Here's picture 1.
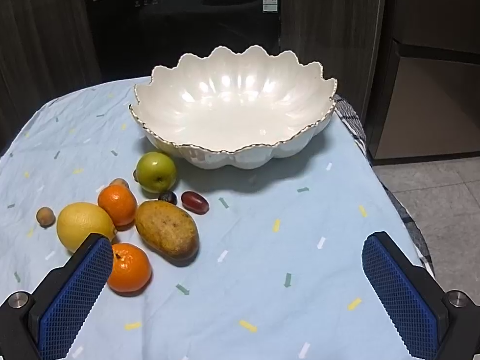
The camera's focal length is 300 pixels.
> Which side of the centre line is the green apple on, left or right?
left
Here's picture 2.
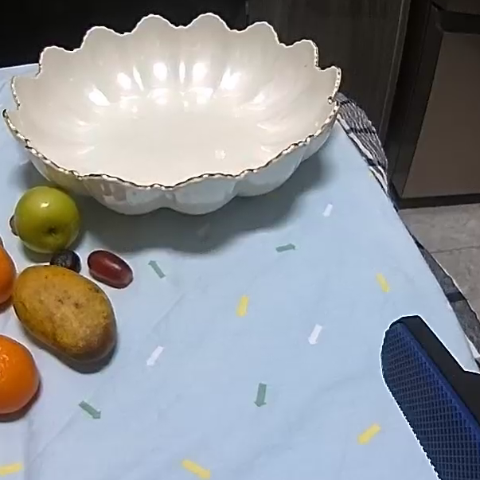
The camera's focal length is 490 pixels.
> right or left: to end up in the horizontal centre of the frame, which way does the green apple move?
right
